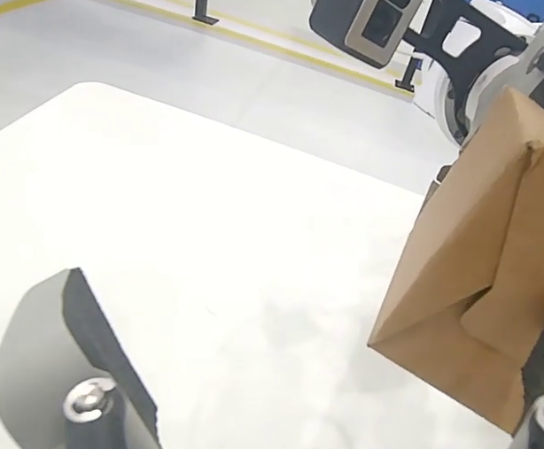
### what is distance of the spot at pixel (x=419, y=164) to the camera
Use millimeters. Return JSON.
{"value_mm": 2131}

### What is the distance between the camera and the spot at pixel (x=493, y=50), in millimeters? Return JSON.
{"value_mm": 236}

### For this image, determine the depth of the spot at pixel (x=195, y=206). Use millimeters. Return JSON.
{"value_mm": 498}

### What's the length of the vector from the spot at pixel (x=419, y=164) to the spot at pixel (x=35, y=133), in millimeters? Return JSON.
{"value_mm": 1903}

